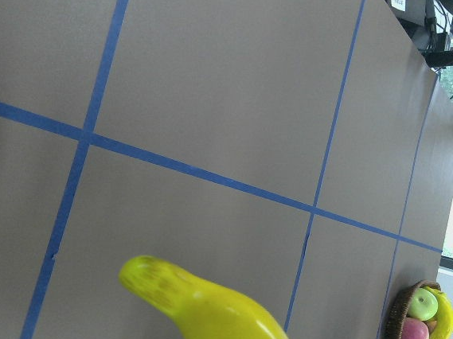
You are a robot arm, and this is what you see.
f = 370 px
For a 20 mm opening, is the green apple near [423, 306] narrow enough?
no
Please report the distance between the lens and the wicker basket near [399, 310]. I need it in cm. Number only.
83.6
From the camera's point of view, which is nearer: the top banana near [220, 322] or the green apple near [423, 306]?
top banana
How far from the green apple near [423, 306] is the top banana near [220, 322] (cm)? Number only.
93.9
